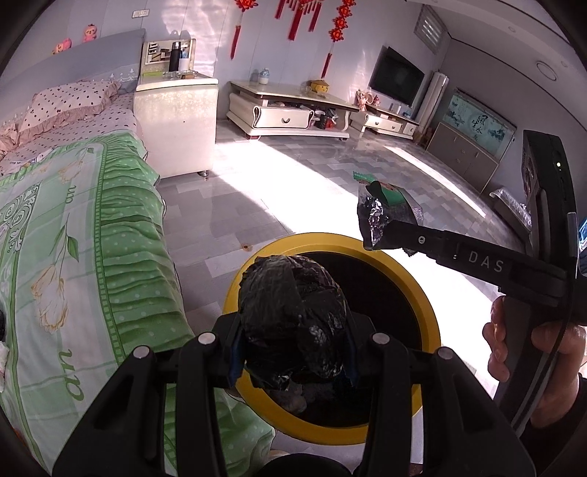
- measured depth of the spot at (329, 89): 2.59 m
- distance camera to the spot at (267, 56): 1.85 m
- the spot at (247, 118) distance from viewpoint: 1.78 m
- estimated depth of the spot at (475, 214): 2.24 m
